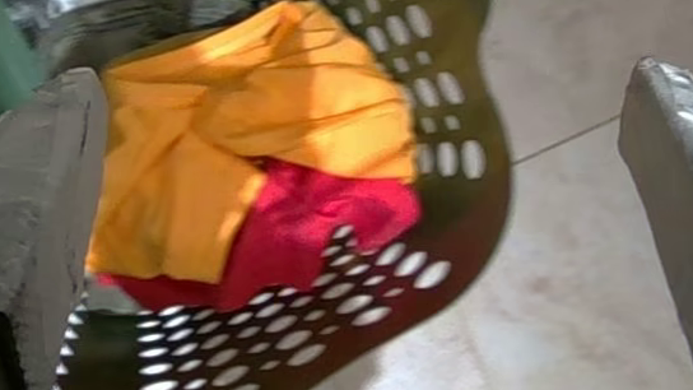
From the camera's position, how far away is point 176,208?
464mm

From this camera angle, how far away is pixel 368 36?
0.504 metres

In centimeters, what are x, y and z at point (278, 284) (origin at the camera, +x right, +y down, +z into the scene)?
(-4.1, 5.2, 49.1)

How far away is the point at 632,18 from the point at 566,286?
259 millimetres

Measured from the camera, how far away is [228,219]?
469 mm

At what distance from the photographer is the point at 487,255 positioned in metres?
0.412

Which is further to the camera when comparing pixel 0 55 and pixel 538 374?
pixel 538 374

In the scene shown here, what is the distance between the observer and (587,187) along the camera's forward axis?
77.6 cm

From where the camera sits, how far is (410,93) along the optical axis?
489 mm

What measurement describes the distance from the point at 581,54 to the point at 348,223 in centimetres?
38.5

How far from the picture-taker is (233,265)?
1.561 ft

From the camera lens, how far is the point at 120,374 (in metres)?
0.474

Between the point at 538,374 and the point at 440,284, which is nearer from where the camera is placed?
the point at 440,284

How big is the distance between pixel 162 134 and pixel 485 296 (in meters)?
0.391

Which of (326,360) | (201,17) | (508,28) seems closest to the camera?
(326,360)

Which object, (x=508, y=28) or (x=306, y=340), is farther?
(x=508, y=28)

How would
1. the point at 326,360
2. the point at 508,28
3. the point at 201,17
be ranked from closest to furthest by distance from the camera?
the point at 326,360 < the point at 201,17 < the point at 508,28

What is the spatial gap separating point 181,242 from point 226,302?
0.045 meters

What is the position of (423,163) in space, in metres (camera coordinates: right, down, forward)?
(0.046, -0.020, 0.499)

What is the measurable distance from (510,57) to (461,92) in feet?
1.104

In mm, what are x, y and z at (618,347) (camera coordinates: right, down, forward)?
(251, 139, 792)

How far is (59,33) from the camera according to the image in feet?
2.024

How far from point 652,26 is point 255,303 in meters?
0.500
